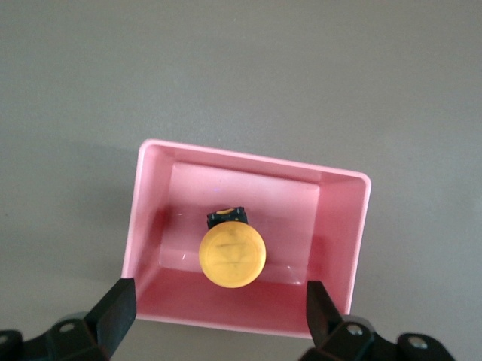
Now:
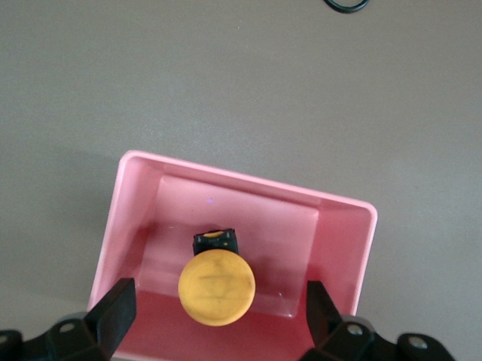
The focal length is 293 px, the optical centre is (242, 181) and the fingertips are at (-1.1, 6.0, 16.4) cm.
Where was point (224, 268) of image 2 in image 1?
[238, 236]
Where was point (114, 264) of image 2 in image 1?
[139, 241]
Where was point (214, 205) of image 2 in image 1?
[223, 187]
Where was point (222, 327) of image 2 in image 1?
[239, 288]
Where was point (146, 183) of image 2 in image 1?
[161, 170]
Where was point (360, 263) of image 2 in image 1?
[357, 231]
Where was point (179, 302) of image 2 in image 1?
[199, 270]
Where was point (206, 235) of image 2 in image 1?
[219, 212]
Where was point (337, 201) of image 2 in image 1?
[335, 174]
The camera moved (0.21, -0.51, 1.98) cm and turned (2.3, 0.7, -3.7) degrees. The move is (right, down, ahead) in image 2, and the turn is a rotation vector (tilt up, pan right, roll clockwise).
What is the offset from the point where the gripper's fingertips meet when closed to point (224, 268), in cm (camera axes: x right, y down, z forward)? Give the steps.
Same point in image 1: (238, 236)
Lens distortion: small
With the camera's turn undone = (238, 236) rotated by (-2.3, -0.7, 3.7) degrees = (230, 248)
Disparity in y = 248 - 268 = -20 px
Pixels from centre = 248 - 181 = 67 px
Depth = (focal length × move down - pixels from centre × move ahead) / disparity = (293 × (-0.51) - 67 × 1.98) / (-20) = (-149.43 - 132.66) / (-20) = -282.09 / (-20) = 14.1 cm
Right of the camera = (x - centre x) × depth / focal length = (224 - 242) × 14.1 / 293 = -0.9 cm
Down from the camera = (y - centre y) × depth / focal length = (268 - 181) × 14.1 / 293 = 4.2 cm
Offset = (right, down, depth) - fingertips = (-0.9, 4.2, 14.1) - (-1.1, 6.0, 16.4) = (0.2, -1.8, -2.3) cm
Would the fingertips close on that exact spot? no
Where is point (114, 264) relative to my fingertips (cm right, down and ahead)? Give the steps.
Same point in image 1: (139, 241)
Lens distortion: small
With the camera's turn undone = (139, 241) rotated by (-2.3, -0.7, 3.7) degrees = (130, 247)
Disparity in y = 247 - 264 = -17 px
Pixels from centre = 247 - 181 = 66 px
Depth = (focal length × move down - pixels from centre × move ahead) / disparity = (293 × (-0.51) - 66 × 1.98) / (-17) = (-149.43 - 130.68) / (-17) = -280.11 / (-17) = 16.5 cm
Right of the camera = (x - centre x) × depth / focal length = (114 - 242) × 16.5 / 293 = -7.2 cm
Down from the camera = (y - centre y) × depth / focal length = (264 - 181) × 16.5 / 293 = 4.7 cm
Offset = (right, down, depth) - fingertips = (-7.2, 4.7, 16.5) - (-1.1, 6.0, 16.4) = (-6.1, -1.3, 0.1) cm
Would the fingertips close on that exact spot? no
